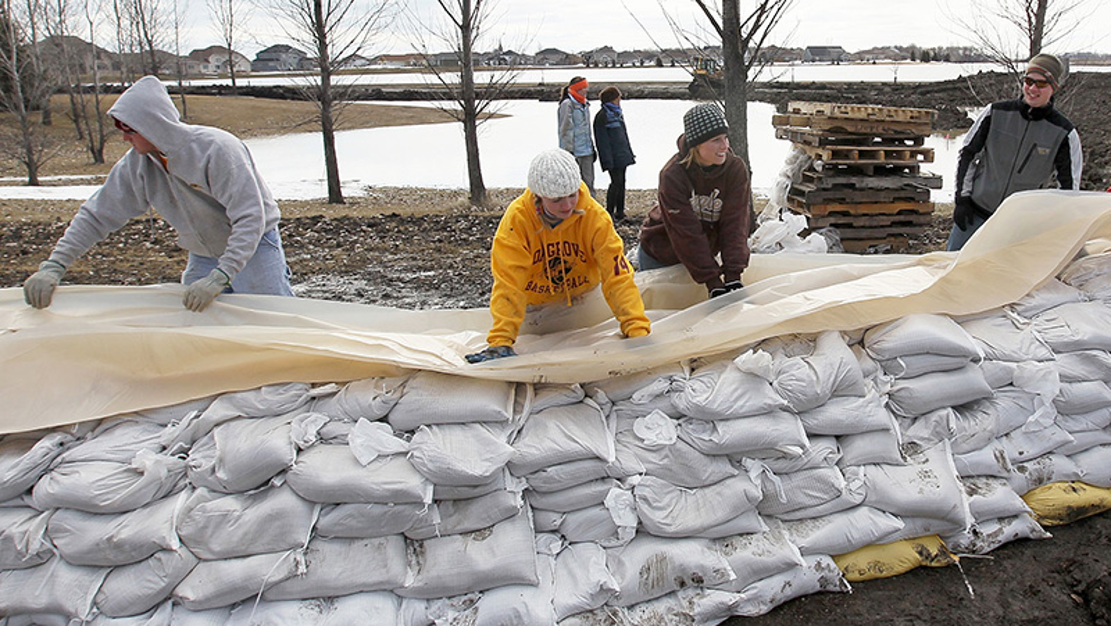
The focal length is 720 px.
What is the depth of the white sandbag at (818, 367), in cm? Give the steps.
Endpoints: (786, 401), (854, 354)
True size ~ 26.7 cm
Size in the image = sqrt((854 - 786)**2 + (401 - 354)**2) = 83 px
Distance from the camera = focal length * true size / size in the image = 720 * 26.7 / 83 = 231.6 cm
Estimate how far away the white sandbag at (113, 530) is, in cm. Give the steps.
Endpoints: (47, 524), (185, 503)
True size ~ 38.8 cm
Size in the image = sqrt((185 - 47)**2 + (524 - 503)**2) = 140 px
Distance from the camera = focal length * true size / size in the image = 720 * 38.8 / 140 = 199.5 cm
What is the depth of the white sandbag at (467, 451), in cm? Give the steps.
Endpoints: (408, 456), (513, 452)
True size ~ 30.4 cm
Size in the image = sqrt((513 - 408)**2 + (456 - 452)**2) = 105 px
Distance from the camera = focal length * true size / size in the image = 720 * 30.4 / 105 = 208.5 cm
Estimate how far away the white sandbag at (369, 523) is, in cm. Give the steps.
Endpoints: (317, 520), (438, 520)
True size ~ 34.6 cm
Size in the image = 438 - 317 = 121 px
Distance from the camera = focal length * true size / size in the image = 720 * 34.6 / 121 = 205.9 cm
